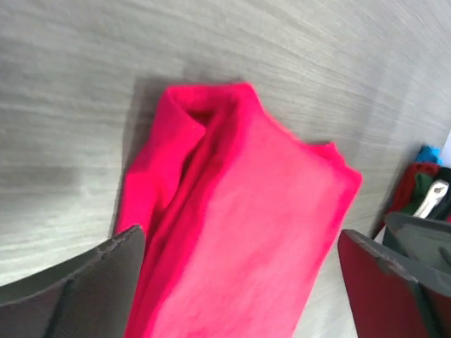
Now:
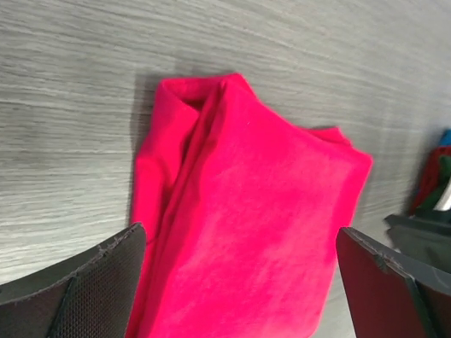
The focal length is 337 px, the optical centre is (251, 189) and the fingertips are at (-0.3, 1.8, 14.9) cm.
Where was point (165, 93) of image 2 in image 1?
[169, 103]
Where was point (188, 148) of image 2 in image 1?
[189, 166]
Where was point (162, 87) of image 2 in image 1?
[167, 95]
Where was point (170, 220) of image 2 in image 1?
[160, 244]
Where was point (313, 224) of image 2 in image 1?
[301, 243]
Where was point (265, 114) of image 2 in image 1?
[273, 131]
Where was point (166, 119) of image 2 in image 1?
[168, 134]
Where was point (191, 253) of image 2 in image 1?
[183, 278]
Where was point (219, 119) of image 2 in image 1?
[228, 137]
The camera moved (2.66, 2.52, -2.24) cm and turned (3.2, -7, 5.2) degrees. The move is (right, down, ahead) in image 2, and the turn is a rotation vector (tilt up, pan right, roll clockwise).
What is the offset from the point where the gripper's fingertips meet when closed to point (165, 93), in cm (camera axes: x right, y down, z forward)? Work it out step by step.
Match in image 1: (169, 103)
Lens distortion: small
With the camera's turn undone = (169, 103) rotated by (-3.2, 7, -5.2) degrees = (206, 130)
Disparity in x = 206 - 165 = 41 px
Pixels from centre = 206 - 251 = -45 px
Depth = (focal length · move right - pixels from centre · move ahead) / disparity = (337 · 2.66 - (-45) · (-2.24)) / 41 = (896.42 - 100.8) / 41 = 795.62 / 41 = 19.4 cm
Right of the camera = (x - centre x) · depth / focal length = (165 - 251) · 19.4 / 337 = -5.0 cm
Down from the camera = (y - centre y) · depth / focal length = (93 - 189) · 19.4 / 337 = -5.5 cm
Offset = (right, down, depth) - fingertips = (-5.0, -5.5, 19.4) - (-0.3, 1.8, 14.9) = (-4.7, -7.3, 4.5) cm
Would closing now pinch that exact spot? no
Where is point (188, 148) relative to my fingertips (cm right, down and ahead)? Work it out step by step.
Match in image 1: (189, 166)
Lens distortion: small
With the camera's turn undone = (189, 166) rotated by (-3.2, 7, -5.2) degrees = (230, 189)
Disparity in x = 230 - 188 = 42 px
Pixels from centre = 230 - 251 = -21 px
Depth = (focal length · move right - pixels from centre · move ahead) / disparity = (337 · 2.66 - (-21) · (-2.24)) / 42 = (896.42 - 47.04) / 42 = 849.38 / 42 = 20.2 cm
Right of the camera = (x - centre x) · depth / focal length = (188 - 251) · 20.2 / 337 = -3.8 cm
Down from the camera = (y - centre y) · depth / focal length = (148 - 189) · 20.2 / 337 = -2.5 cm
Offset = (right, down, depth) - fingertips = (-3.8, -2.5, 20.2) - (-0.3, 1.8, 14.9) = (-3.5, -4.3, 5.3) cm
Would closing now pinch that exact spot? no
